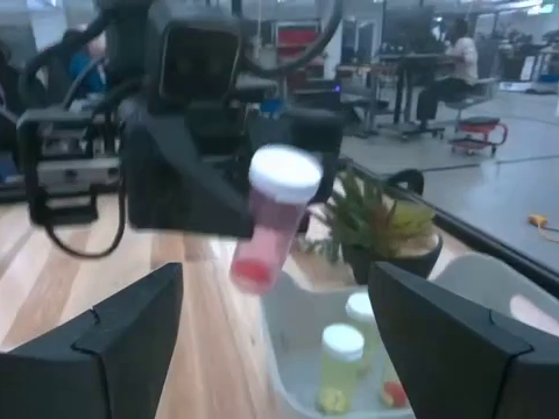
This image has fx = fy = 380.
closer object to fingertips the white ribbed cap near 360,312 vs the plant near 373,221 ... white ribbed cap
Euclidean distance to the pill bottle near 341,336 from fingertips (metres) ... 0.167
